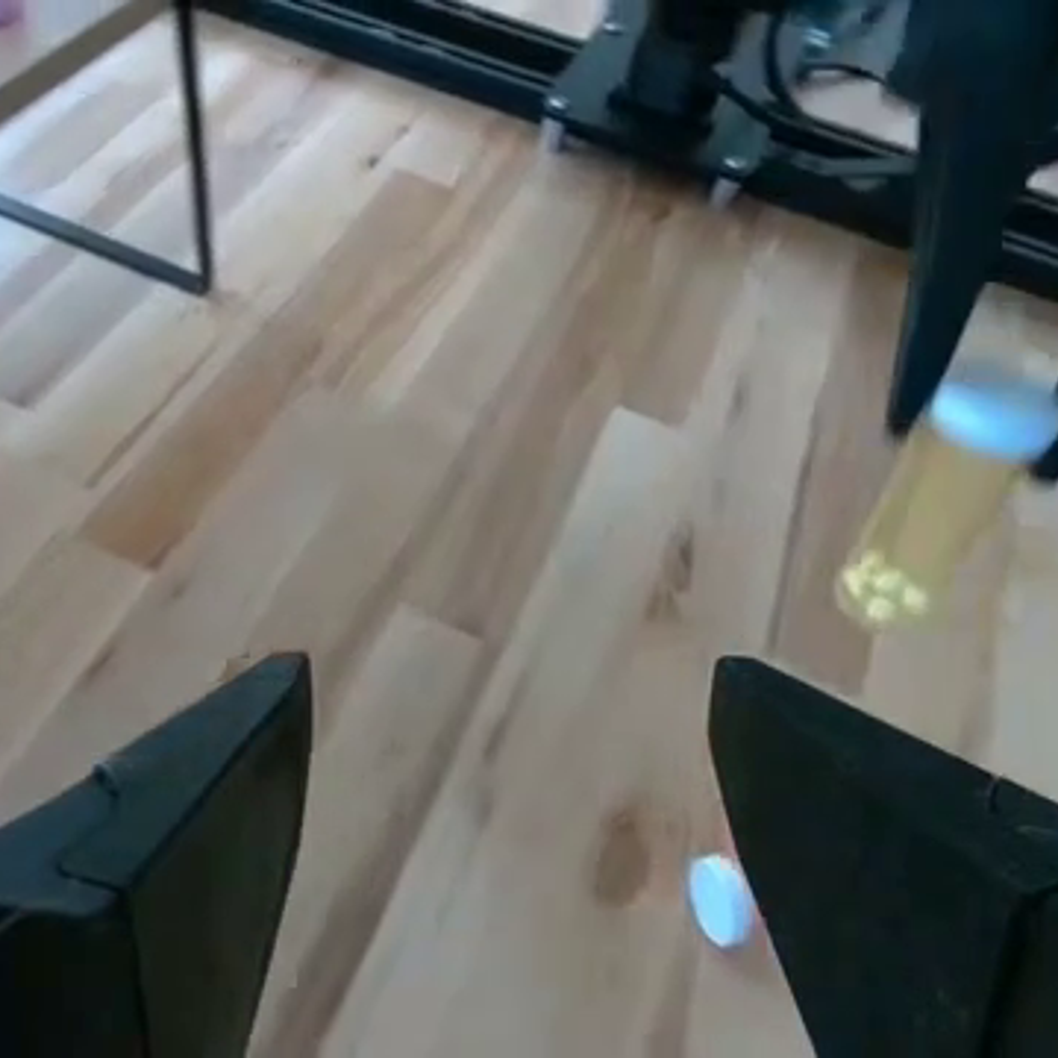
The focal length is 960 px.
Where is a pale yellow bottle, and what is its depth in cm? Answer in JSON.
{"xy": [988, 427], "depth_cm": 21.0}
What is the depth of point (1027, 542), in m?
0.42
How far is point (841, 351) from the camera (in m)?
0.48
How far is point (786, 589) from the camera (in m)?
0.39
